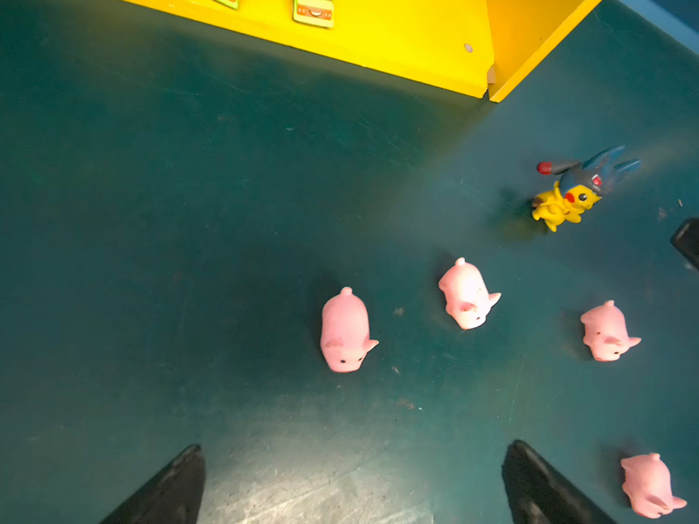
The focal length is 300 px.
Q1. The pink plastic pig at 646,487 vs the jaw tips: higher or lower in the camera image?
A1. lower

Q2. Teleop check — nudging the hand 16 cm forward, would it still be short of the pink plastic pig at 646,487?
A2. no

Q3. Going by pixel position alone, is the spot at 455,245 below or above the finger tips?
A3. above

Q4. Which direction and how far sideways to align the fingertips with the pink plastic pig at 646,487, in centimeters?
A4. right: 24 cm

